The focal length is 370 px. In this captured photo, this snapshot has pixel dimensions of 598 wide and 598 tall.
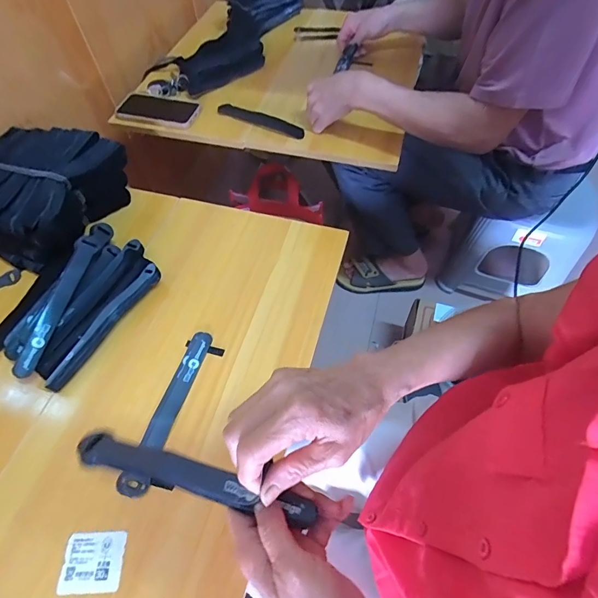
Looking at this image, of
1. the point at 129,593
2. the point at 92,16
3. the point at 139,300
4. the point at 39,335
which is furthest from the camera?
the point at 92,16

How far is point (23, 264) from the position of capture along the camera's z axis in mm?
558

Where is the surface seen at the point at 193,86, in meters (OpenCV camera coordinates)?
(-0.231, -0.467, 0.815)

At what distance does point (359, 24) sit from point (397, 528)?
945 millimetres

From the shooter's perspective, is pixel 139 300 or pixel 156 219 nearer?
pixel 139 300

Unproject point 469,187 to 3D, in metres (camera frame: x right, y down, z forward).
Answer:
(0.351, -0.229, 0.762)

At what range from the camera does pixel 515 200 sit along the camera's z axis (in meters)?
0.75

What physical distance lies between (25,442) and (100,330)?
14.8cm

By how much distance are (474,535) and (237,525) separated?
0.17m

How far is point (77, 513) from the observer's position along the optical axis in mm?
393

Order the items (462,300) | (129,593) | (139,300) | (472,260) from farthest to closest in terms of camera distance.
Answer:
1. (462,300)
2. (472,260)
3. (139,300)
4. (129,593)

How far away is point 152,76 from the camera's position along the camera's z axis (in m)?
0.87

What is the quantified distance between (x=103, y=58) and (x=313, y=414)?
0.91m

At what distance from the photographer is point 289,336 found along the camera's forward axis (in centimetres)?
53.8

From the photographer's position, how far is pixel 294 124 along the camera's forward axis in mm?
736

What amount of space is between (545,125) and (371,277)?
0.55 m

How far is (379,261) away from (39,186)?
2.708ft

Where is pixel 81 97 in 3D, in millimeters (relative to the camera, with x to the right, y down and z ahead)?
(-466, -432, 794)

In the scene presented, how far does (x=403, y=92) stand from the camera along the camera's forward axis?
607mm

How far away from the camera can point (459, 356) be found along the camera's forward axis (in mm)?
319

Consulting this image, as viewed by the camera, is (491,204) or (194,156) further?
(194,156)

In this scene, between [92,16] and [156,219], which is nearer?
[156,219]

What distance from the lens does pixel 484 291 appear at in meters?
1.09
